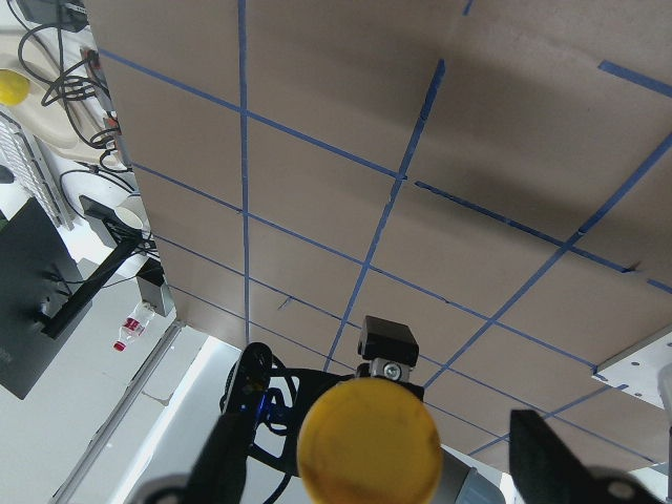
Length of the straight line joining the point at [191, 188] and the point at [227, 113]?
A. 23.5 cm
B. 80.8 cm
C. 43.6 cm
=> A
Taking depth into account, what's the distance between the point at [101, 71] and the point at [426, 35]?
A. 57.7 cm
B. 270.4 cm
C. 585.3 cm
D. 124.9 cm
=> A
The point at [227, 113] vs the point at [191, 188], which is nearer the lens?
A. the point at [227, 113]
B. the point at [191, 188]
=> A
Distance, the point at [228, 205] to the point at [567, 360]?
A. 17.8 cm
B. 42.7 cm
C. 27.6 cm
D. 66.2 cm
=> D
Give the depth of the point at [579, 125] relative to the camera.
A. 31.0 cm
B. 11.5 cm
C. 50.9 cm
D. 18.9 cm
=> C
